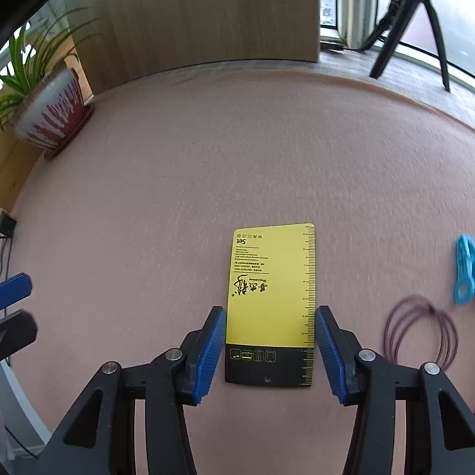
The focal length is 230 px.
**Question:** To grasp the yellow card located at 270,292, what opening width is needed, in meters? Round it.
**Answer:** Approx. 0.05 meters

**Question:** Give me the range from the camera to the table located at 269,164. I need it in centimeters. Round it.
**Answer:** Approx. 16 centimeters

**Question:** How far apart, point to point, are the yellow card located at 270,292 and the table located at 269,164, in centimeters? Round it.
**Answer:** Approx. 10 centimeters

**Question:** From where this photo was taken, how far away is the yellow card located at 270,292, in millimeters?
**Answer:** Approx. 119 millimeters

